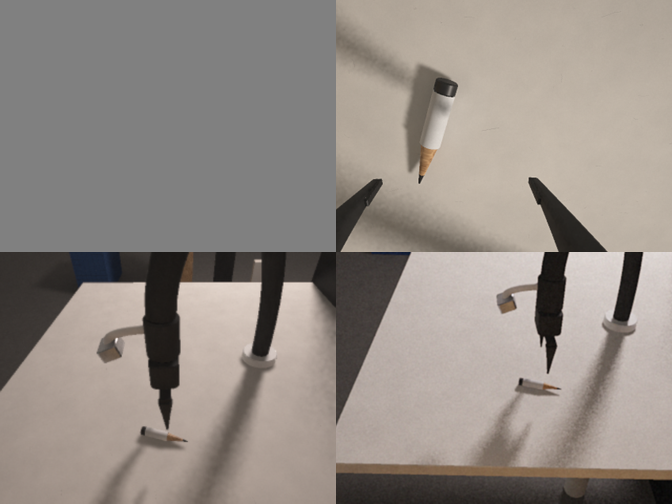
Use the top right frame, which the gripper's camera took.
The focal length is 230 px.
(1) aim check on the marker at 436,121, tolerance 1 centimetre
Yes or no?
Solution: No.
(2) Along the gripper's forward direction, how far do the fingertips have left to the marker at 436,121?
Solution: Around 1.8 inches.
